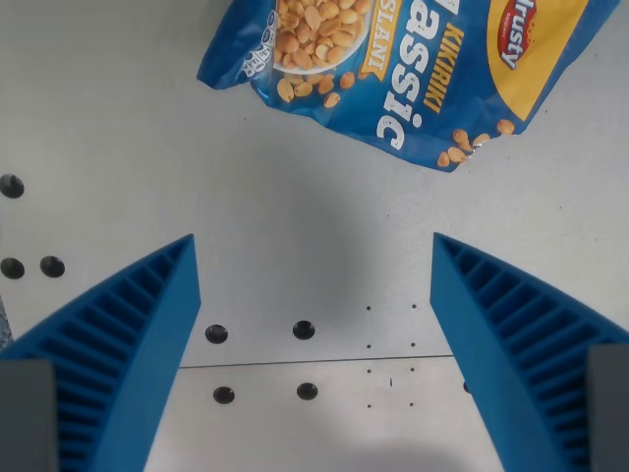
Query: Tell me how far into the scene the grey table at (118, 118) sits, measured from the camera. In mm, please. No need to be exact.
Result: Around 405 mm
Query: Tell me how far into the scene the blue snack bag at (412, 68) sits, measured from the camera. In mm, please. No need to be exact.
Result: Around 379 mm
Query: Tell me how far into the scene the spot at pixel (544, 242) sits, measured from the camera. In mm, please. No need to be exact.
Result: Around 449 mm
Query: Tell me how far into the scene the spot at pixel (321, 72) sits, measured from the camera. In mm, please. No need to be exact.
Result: Around 388 mm
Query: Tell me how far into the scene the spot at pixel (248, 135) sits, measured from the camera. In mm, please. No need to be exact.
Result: Around 411 mm
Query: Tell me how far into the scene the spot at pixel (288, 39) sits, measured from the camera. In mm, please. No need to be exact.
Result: Around 379 mm
